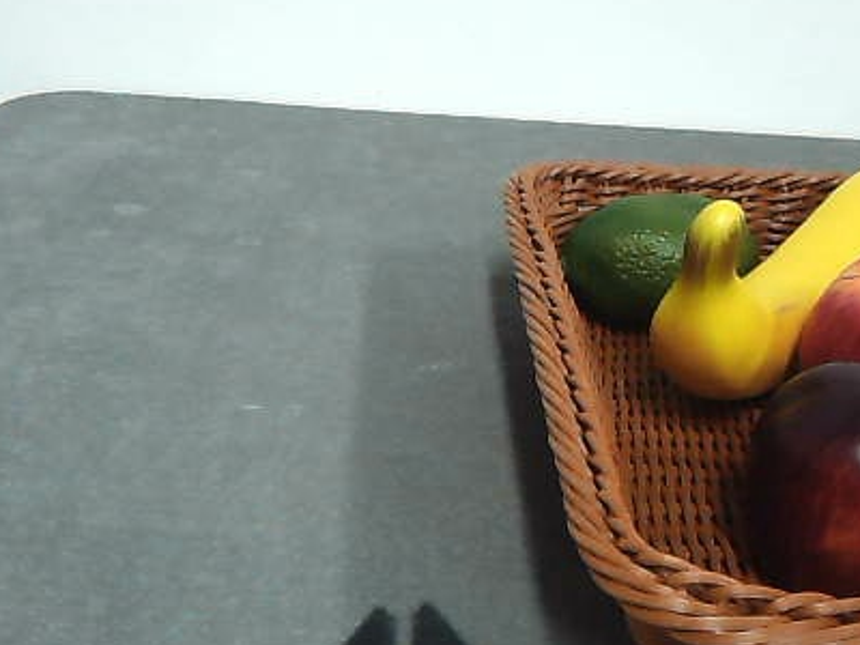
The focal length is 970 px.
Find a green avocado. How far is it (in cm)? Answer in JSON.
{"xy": [635, 252], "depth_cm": 39.4}
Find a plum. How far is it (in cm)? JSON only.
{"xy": [854, 478], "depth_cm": 25.5}
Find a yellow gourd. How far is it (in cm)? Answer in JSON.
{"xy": [721, 312], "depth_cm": 31.6}
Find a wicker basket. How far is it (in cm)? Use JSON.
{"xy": [712, 628], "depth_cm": 21.0}
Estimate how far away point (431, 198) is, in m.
0.57
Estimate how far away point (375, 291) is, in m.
0.46
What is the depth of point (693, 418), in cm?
36.6
